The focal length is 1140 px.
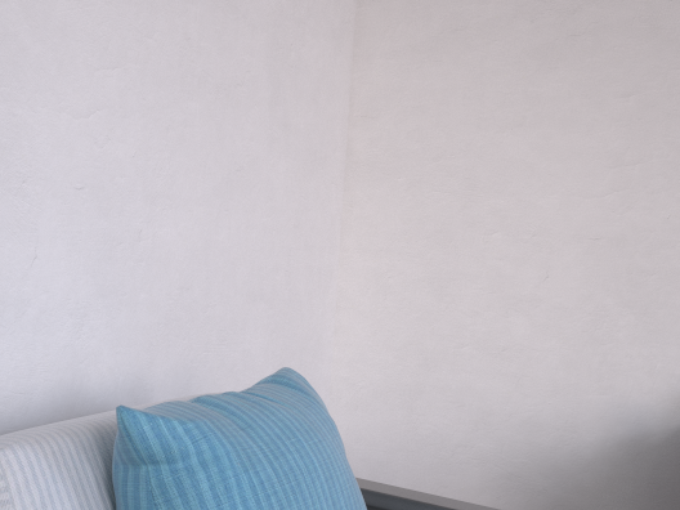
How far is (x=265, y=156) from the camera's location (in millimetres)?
2510

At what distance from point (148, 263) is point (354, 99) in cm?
127

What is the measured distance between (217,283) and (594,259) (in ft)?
3.65

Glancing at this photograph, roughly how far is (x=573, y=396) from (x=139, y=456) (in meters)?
1.86

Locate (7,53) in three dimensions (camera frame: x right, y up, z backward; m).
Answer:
(-0.44, 0.27, -1.52)

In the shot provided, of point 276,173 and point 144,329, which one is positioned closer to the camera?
point 144,329

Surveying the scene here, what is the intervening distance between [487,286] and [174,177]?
1198 millimetres

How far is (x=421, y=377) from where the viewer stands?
3.06 meters

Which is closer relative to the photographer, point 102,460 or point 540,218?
point 102,460

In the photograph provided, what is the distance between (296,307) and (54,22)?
129 cm

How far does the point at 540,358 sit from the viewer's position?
2972 mm

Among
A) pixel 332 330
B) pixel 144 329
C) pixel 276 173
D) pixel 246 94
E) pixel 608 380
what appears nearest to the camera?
pixel 144 329

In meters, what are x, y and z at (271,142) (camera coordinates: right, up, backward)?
(-0.15, 0.25, -2.54)

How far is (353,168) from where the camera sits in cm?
312

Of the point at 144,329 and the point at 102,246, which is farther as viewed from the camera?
the point at 144,329

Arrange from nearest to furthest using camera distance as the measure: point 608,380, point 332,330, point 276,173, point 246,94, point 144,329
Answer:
point 144,329, point 246,94, point 276,173, point 608,380, point 332,330

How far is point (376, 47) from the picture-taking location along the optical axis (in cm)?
310

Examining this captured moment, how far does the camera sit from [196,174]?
7.06 feet

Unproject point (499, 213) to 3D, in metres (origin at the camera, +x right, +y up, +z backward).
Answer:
(0.42, 0.11, -3.01)

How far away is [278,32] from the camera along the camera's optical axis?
8.32 ft

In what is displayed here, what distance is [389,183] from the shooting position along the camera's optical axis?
309cm

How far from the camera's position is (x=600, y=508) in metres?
2.93

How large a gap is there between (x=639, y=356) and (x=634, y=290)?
17cm
